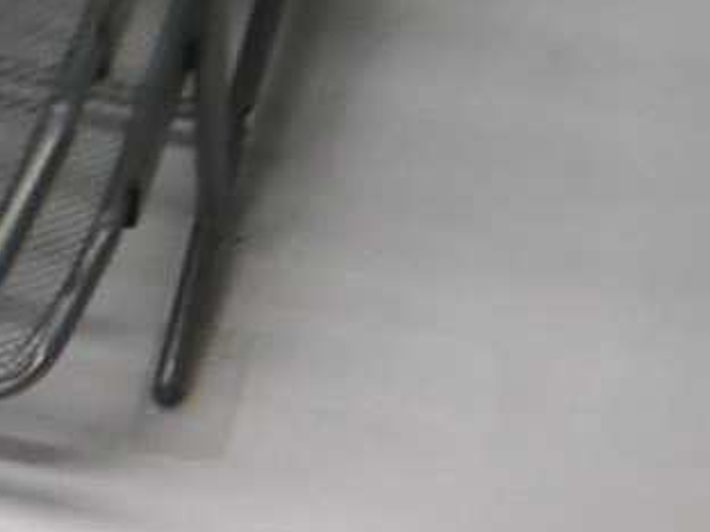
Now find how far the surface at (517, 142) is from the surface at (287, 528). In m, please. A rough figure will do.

about 0.15 metres

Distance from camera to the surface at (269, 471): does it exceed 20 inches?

no

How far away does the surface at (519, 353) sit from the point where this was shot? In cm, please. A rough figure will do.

about 35 centimetres

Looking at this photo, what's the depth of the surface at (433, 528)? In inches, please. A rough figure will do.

about 13 inches

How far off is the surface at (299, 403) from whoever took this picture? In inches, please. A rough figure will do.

about 13 inches

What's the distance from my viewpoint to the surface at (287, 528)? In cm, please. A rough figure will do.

about 32 centimetres

